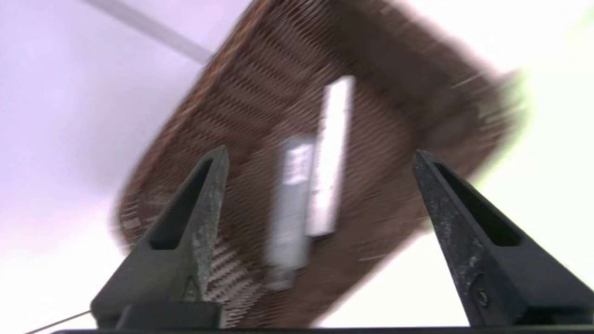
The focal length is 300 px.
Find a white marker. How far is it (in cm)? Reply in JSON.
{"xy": [331, 153], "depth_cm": 29.1}
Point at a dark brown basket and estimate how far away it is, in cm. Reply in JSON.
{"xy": [371, 102], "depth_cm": 28.2}
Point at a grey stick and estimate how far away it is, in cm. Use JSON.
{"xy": [290, 209], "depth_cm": 29.2}
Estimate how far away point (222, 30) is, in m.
0.23
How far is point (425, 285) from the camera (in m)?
0.27
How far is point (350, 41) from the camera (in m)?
0.25
